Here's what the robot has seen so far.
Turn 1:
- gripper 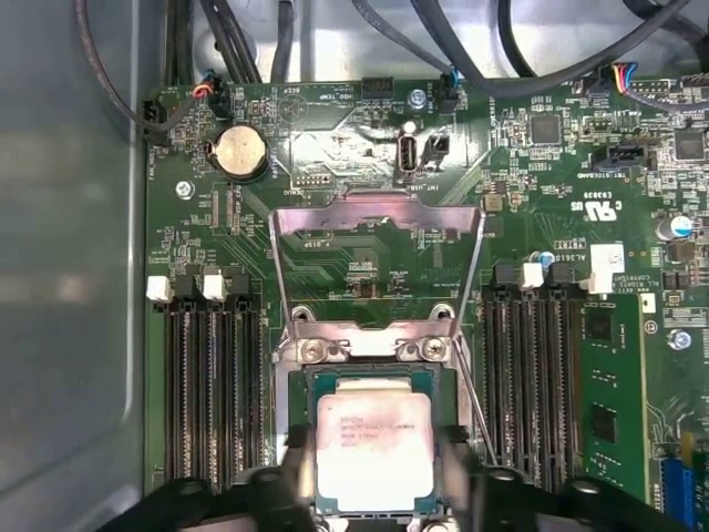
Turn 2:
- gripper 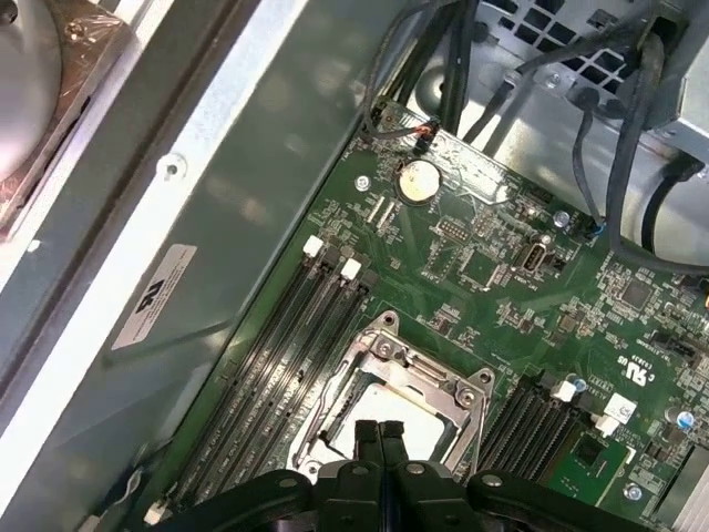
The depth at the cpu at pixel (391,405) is 211 mm.
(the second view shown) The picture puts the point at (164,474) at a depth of 218 mm.
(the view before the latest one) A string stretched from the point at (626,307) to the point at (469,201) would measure 67 mm.
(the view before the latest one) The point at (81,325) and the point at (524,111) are 181 mm apart.
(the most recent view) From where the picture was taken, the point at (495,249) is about 219 mm away.
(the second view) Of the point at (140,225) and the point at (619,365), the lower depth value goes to the point at (140,225).
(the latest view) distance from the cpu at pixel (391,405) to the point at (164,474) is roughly 119 mm
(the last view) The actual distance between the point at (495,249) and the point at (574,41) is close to 105 mm.
